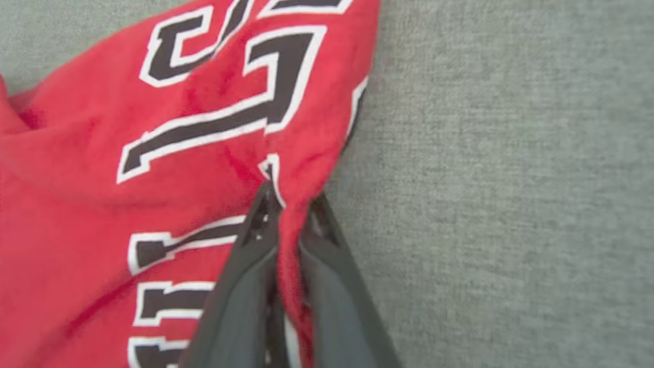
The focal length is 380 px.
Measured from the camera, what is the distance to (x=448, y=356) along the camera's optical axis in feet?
0.321

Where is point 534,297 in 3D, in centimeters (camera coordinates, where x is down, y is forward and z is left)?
(2.6, 9.6, -4.8)

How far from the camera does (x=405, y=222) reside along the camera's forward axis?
0.106 m

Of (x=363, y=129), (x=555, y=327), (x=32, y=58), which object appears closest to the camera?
(x=555, y=327)

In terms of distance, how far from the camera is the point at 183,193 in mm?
102

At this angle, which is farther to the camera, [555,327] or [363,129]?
[363,129]

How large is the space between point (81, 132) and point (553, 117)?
0.138 meters

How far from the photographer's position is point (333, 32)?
0.094 metres

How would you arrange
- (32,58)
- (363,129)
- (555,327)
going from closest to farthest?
(555,327)
(363,129)
(32,58)

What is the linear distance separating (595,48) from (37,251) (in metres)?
0.175

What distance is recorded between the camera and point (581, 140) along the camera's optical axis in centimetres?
9.9

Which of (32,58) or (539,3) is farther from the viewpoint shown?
(32,58)

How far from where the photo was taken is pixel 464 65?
0.110 meters

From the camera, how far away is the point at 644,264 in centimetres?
9.1

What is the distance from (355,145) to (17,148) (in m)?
0.112

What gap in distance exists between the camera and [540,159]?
10.1 cm

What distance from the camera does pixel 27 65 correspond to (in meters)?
0.168

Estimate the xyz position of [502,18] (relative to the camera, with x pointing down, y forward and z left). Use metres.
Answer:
(-0.047, 0.110, -0.050)

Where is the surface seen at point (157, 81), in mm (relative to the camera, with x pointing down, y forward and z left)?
(-33, 112, 54)

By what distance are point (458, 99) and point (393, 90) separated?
1.8cm

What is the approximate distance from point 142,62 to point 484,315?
123 mm

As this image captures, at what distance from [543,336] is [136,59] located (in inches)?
5.46

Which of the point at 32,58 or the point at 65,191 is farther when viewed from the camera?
the point at 32,58
